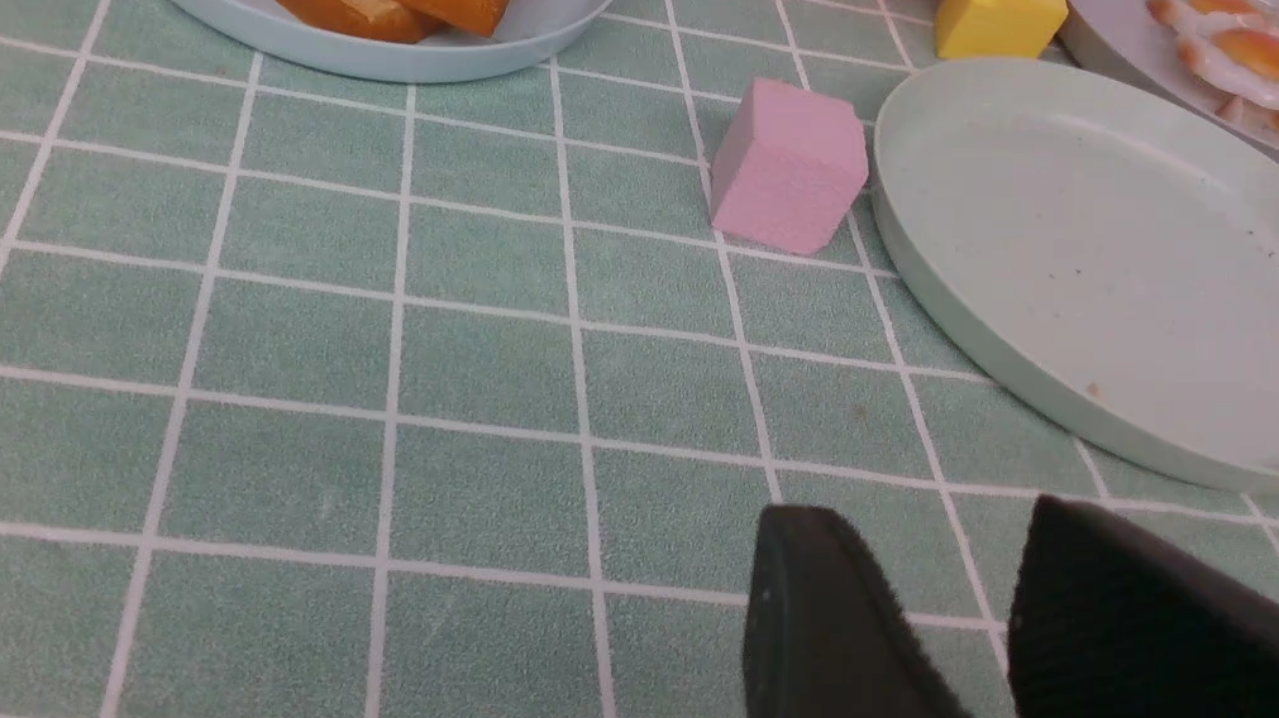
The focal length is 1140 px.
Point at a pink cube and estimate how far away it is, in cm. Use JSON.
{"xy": [790, 167], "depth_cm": 32.2}
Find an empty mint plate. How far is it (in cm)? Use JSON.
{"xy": [1094, 252], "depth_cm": 37.1}
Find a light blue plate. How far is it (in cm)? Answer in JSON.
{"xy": [549, 25], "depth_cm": 38.8}
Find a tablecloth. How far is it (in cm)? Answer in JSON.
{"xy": [184, 340], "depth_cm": 26.6}
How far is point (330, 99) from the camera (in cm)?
34.3
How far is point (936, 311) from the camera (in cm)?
32.7
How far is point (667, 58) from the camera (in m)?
0.403
